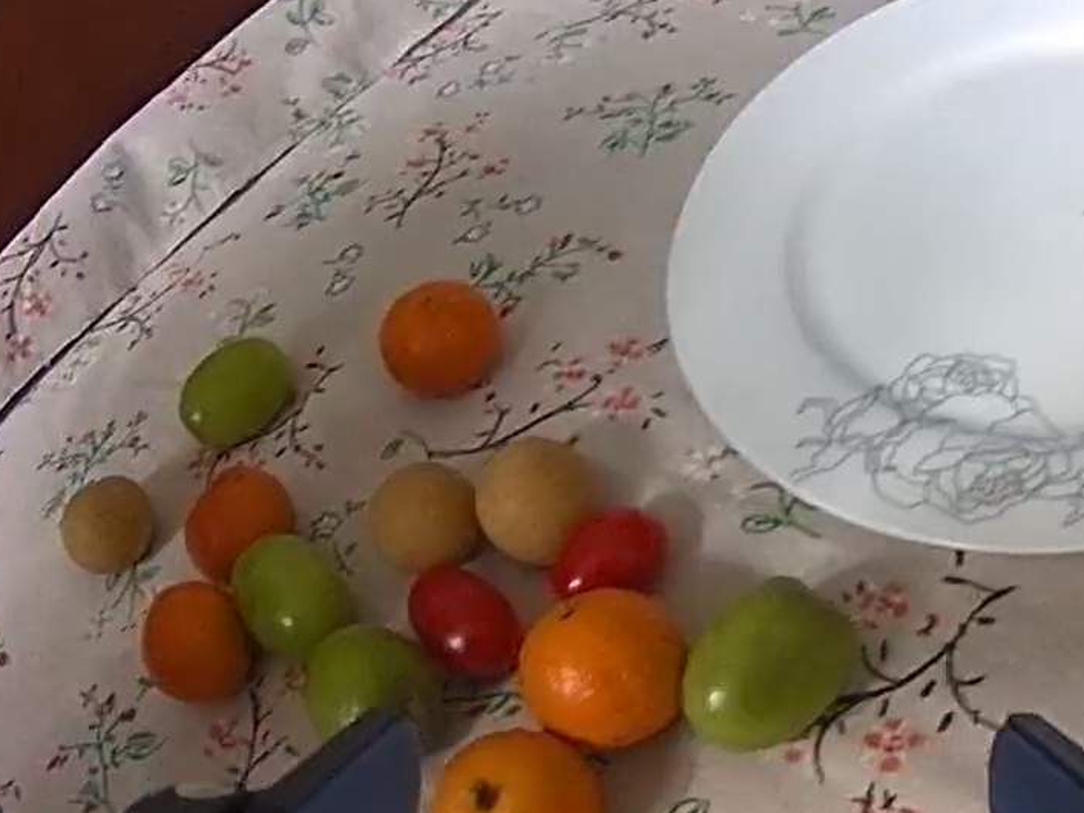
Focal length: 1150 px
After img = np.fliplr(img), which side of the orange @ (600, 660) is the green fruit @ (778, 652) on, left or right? Left
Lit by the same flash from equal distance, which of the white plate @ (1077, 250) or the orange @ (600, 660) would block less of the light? The orange
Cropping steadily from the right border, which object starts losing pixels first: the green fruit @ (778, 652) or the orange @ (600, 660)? The green fruit
